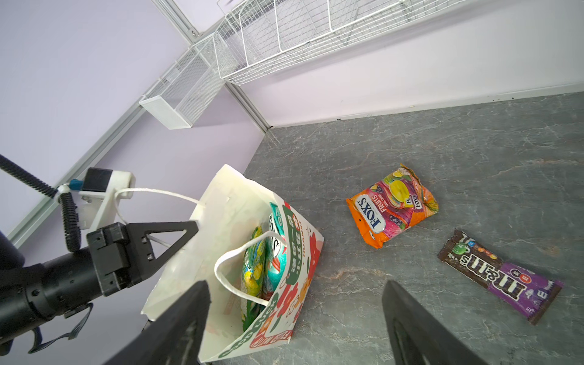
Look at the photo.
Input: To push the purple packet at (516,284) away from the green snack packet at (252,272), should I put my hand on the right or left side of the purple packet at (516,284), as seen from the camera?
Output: left
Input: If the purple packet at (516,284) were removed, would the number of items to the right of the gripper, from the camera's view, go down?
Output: yes
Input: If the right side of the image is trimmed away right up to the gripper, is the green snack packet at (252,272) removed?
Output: no
